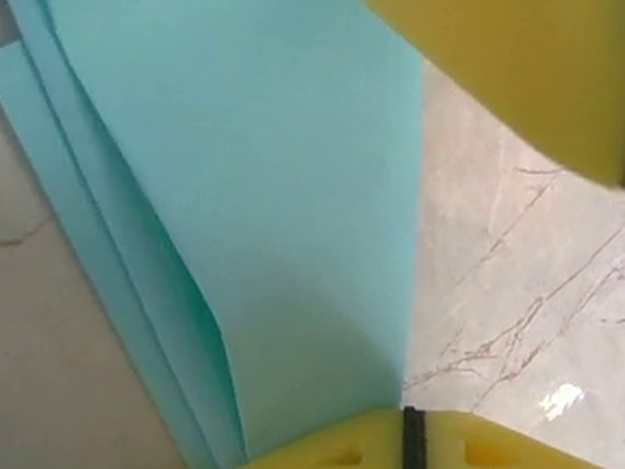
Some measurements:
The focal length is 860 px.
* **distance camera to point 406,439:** 3 in
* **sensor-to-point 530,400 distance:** 4 in
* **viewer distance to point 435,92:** 4 in
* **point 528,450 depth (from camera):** 3 in
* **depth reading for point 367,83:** 3 in
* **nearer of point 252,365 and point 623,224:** point 252,365
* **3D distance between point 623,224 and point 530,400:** 1 in
